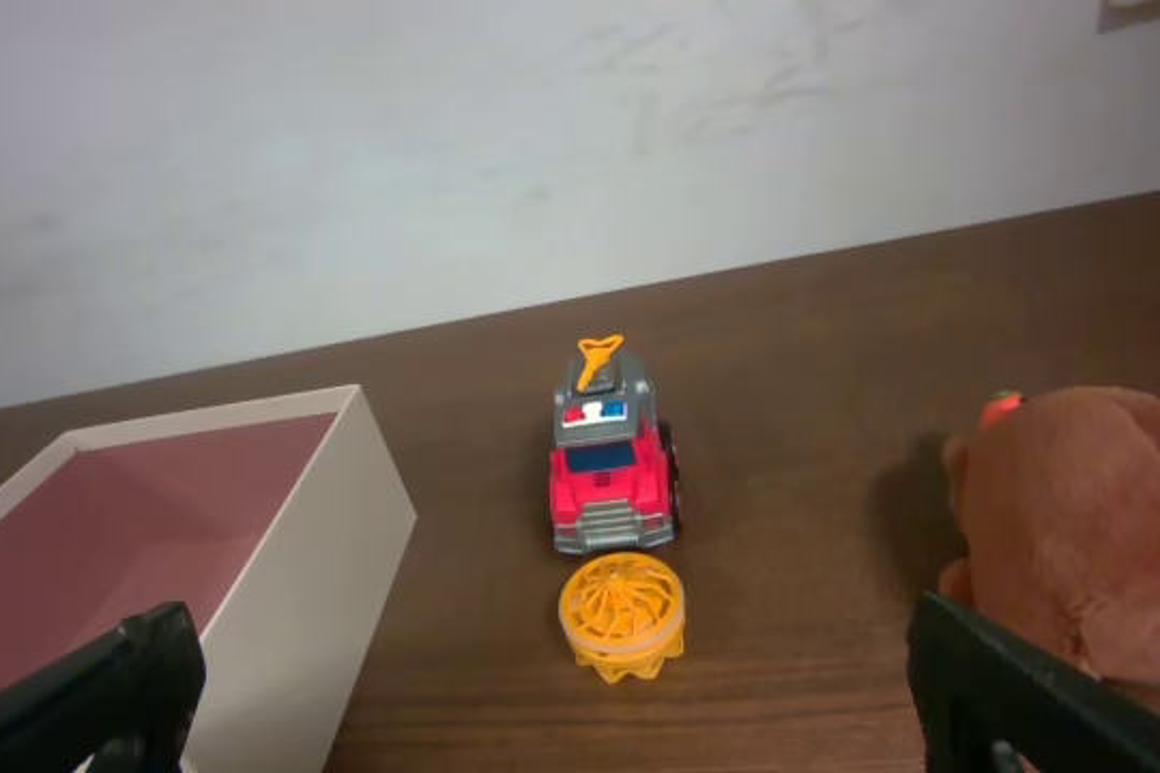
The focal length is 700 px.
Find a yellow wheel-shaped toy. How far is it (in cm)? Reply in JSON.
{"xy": [626, 613], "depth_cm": 27.9}
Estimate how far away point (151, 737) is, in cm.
8.4
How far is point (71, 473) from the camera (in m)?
0.398
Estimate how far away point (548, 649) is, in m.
0.306
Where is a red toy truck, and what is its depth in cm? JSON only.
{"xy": [606, 467], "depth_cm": 32.5}
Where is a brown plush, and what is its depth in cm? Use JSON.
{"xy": [1100, 527], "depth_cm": 20.7}
